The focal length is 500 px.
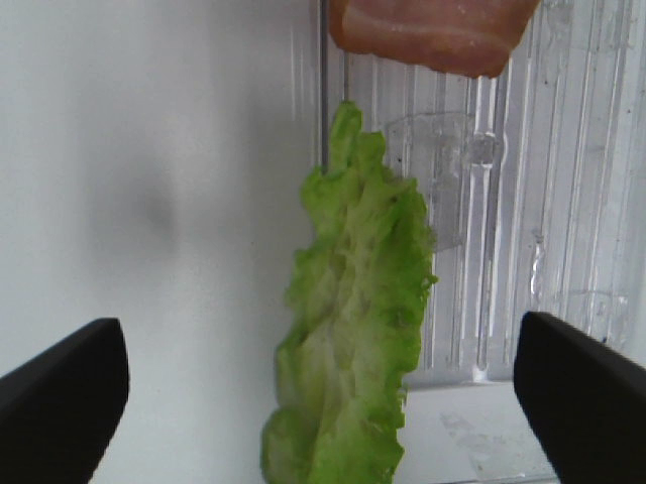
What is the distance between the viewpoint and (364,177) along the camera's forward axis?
0.15 meters

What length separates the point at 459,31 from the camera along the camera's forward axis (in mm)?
164

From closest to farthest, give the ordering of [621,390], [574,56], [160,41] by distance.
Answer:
[621,390] → [160,41] → [574,56]

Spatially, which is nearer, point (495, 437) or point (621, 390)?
point (621, 390)

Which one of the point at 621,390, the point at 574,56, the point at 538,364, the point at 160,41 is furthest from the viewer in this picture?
the point at 574,56

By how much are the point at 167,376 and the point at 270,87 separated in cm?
10.9

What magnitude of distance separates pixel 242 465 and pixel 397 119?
0.467ft

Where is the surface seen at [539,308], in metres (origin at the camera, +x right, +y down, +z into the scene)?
(0.086, 0.035, 0.198)

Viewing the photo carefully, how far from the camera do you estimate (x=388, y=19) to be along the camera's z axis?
15.8 centimetres

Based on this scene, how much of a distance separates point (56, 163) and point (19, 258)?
0.03 meters

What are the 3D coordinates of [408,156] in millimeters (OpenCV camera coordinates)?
(31, -22, 177)

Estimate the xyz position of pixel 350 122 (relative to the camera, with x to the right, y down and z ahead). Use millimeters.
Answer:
(7, -24, 123)

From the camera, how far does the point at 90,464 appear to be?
10.3 centimetres

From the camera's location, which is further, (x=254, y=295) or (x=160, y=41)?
(x=254, y=295)

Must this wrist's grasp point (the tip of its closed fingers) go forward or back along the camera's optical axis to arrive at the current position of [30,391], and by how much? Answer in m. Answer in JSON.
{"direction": "back", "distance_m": 0.037}

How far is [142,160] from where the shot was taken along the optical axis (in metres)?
0.16

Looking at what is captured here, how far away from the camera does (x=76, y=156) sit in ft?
0.53

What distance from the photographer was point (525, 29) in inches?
6.81

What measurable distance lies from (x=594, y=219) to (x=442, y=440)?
0.330 ft

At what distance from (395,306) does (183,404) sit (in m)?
0.09

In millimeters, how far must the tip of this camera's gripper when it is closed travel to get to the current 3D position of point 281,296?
62

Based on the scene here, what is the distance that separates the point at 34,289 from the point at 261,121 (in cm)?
9.4

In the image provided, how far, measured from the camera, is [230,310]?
179mm

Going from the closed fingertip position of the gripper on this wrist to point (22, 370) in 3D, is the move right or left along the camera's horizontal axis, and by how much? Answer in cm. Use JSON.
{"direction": "left", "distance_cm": 5.4}

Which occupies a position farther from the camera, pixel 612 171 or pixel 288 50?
pixel 612 171

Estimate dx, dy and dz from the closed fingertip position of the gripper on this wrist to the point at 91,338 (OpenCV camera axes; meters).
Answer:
(-0.047, -0.007, -0.017)

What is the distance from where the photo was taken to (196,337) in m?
0.18
